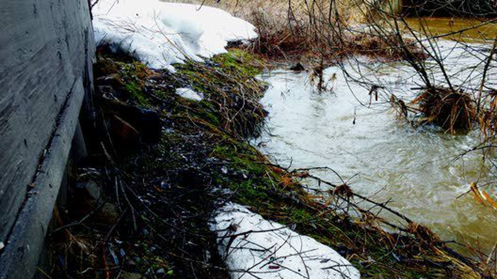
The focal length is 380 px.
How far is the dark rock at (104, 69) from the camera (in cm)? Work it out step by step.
Edge pixels: (93, 68), (118, 68)
Actual size ≈ 24.9 cm
Size in pixels = 118 - 93 = 25 px
Distance from the camera = focal length · actual size / size in pixels = 380 · 24.9 / 25 = 378.5 cm
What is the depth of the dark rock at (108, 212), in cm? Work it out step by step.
Edge pixels: (93, 214), (120, 214)
Actual size ≈ 13.5 cm
Size in pixels = 120 - 93 = 27 px
Distance from the camera = focal length · actual size / size in pixels = 380 · 13.5 / 27 = 190.0 cm
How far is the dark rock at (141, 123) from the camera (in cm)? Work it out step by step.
Edge pixels: (122, 104), (156, 142)
Actual size ≈ 38.2 cm
Size in pixels = √((156 - 122)² + (142 - 104)²) = 51 px
Distance from the camera = focal length · actual size / size in pixels = 380 · 38.2 / 51 = 284.6 cm
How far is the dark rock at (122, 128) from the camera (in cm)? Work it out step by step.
Edge pixels: (108, 119), (140, 141)
Actual size ≈ 26.7 cm
Size in pixels = √((140 - 108)² + (141 - 119)²) = 39 px
Distance from the camera = focal length · actual size / size in pixels = 380 · 26.7 / 39 = 260.2 cm
